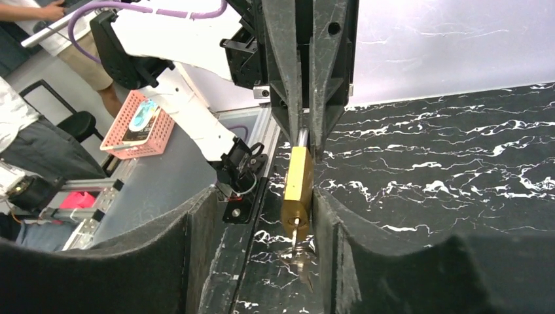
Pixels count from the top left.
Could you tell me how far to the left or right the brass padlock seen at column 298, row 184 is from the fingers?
0.016 meters to the right
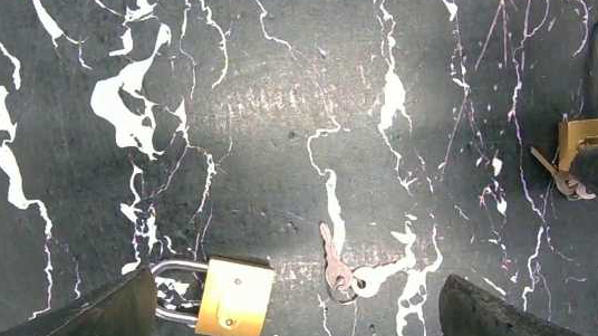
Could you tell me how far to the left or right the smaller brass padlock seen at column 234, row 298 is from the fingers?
0.029 meters to the left
